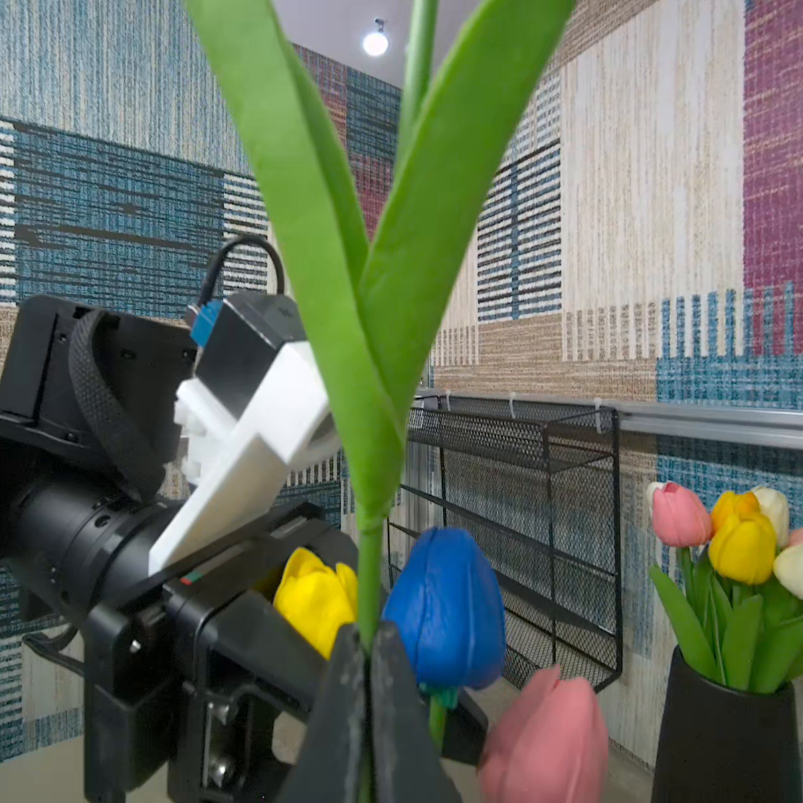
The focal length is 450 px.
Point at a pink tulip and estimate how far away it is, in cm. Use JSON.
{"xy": [544, 759], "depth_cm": 12.3}
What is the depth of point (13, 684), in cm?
58.3
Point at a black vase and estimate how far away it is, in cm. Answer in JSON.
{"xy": [727, 737], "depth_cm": 30.9}
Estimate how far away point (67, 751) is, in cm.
52.9
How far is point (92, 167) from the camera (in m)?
0.602
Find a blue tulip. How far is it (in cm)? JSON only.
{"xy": [446, 611], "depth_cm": 12.4}
